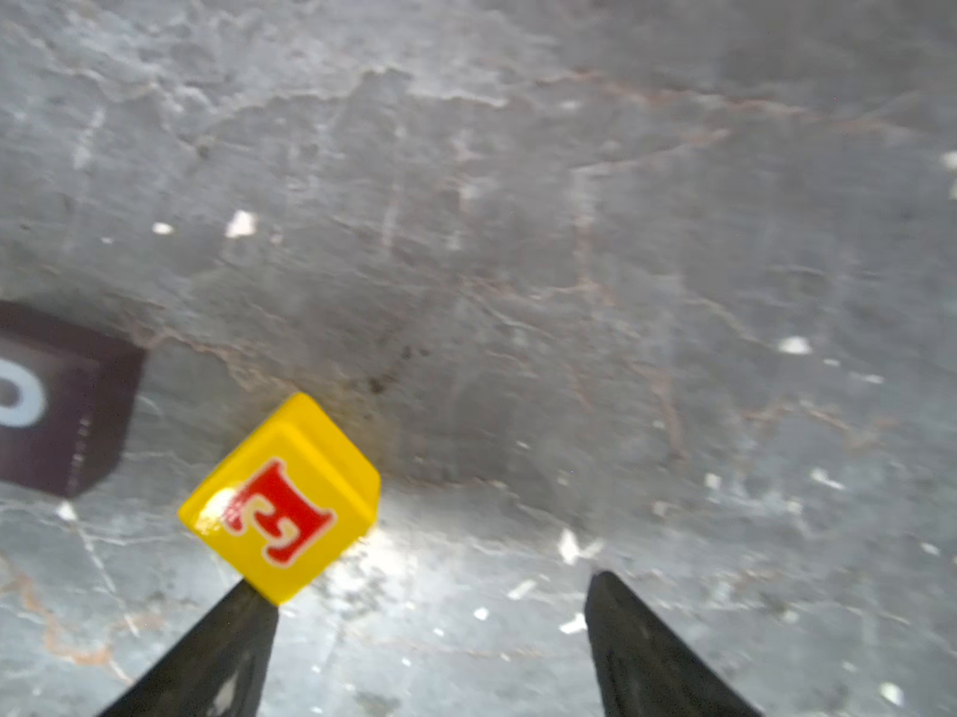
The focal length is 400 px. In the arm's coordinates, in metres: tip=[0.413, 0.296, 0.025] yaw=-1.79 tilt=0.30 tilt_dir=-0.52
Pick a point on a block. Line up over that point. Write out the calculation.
Block: pixel (286, 503)
Going straight down, the gripper lands at: (436, 553)
Gap right in the picture ≈ -0.032 m
Gap up in the picture ≈ 0.027 m
Picture right, in the arm's axes = (cos(yaw), sin(yaw)) = (cos(-1.79), sin(-1.79)) = (-0.217, -0.976)
Picture up, in the arm's axes = (-sin(yaw), cos(yaw)) = (0.976, -0.217)
Move = gap right × picture right + gap up × picture up = -0.032 × (-0.217, -0.976) + 0.027 × (0.976, -0.217) = (0.033, 0.025) m
New position = tip + move = (0.413, 0.296) + (0.033, 0.025) = (0.446, 0.321) m
Length of the move = √(0.033² + 0.025²) = 0.041 m
Lined up already (within 0.02 m)? 0.041 ≥ 0.02, so no
